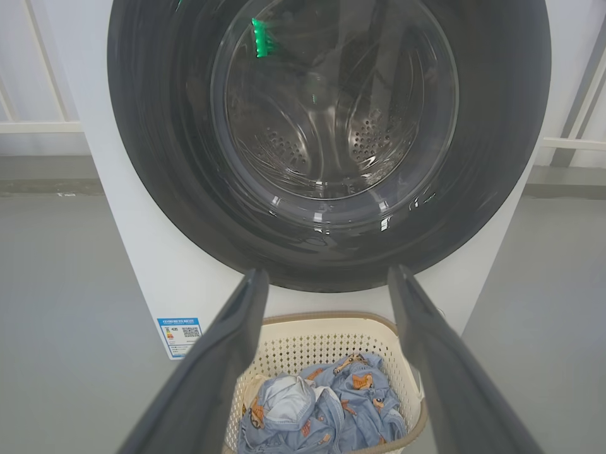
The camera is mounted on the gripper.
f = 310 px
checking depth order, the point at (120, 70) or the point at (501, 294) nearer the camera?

The point at (120, 70).

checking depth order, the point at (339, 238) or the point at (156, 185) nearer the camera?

The point at (156, 185).

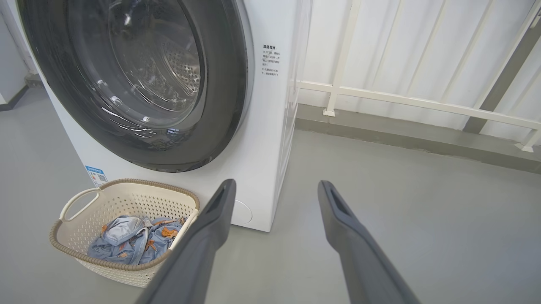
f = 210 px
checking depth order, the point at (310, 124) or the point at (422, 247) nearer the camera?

The point at (422, 247).

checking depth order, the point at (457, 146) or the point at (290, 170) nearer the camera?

The point at (290, 170).

